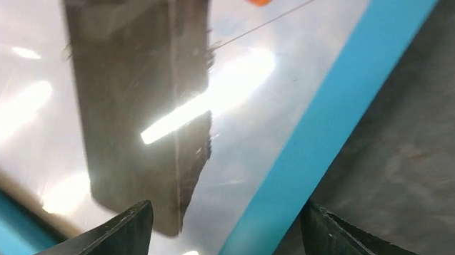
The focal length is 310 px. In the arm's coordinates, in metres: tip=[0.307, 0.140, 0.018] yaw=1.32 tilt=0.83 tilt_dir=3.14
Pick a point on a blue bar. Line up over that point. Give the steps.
Blue bar: pixel (393, 18)
Going straight down, the gripper lands at: (233, 201)
Gap right in the image: about 0.069 m
Gap up in the image: about 0.078 m
Image right, in the arm's axes = (cos(yaw), sin(yaw)) = (cos(1.32), sin(1.32)) = (0.248, 0.969)
Image up, in the arm's axes = (-sin(yaw), cos(yaw)) = (-0.969, 0.248)
Move = gap right * image right + gap up * image up = 0.069 * (0.248, 0.969) + 0.078 * (-0.969, 0.248) = (-0.058, 0.086) m
New position = tip + move = (0.307, 0.140) + (-0.058, 0.086) = (0.249, 0.226) m
Length of the move = sqrt((-0.058)^2 + 0.086^2) = 0.104 m
Lined up already (within 0.02 m)? 0.104 >= 0.02, so no
